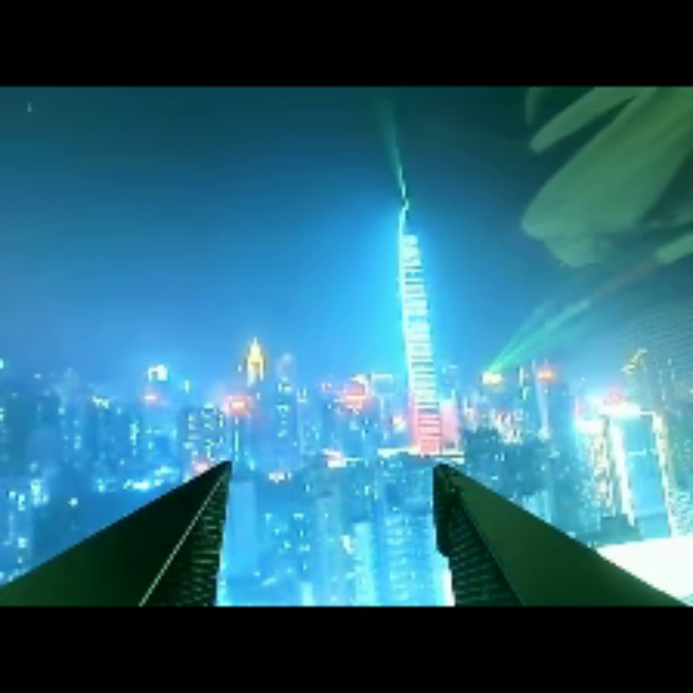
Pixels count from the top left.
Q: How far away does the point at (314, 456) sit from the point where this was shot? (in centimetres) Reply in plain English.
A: About 49.5 centimeters from the camera.
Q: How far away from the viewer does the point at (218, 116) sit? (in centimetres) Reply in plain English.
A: It's 51.3 centimeters away.
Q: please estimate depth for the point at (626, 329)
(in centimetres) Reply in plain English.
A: The point at (626, 329) sits about 62.1 centimeters away.
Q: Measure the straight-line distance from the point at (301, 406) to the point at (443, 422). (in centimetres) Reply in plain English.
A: Roughly 11.0 centimeters in a straight line.
